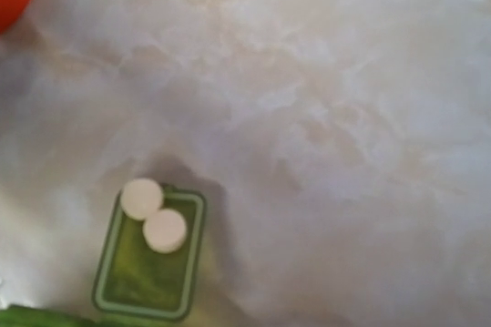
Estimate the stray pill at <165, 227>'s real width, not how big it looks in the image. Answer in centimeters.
1.3 centimetres
